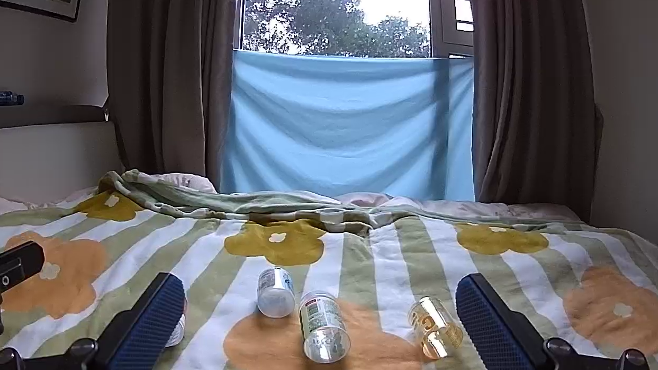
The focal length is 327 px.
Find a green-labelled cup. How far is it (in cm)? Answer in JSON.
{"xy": [323, 327], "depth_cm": 38.4}
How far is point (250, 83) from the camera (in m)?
1.33
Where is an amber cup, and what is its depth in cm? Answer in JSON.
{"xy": [434, 326], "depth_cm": 38.3}
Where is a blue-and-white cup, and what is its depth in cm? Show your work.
Location: (275, 292)
Opposite edges: (256, 293), (293, 293)
Span in the image = 293 - 256 = 37 px
Actual span ≈ 5.8 cm
Depth = focal length * actual span / span in the image = 327 * 5.8 / 37 = 51.3 cm
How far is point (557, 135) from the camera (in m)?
1.06
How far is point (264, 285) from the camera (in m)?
0.51
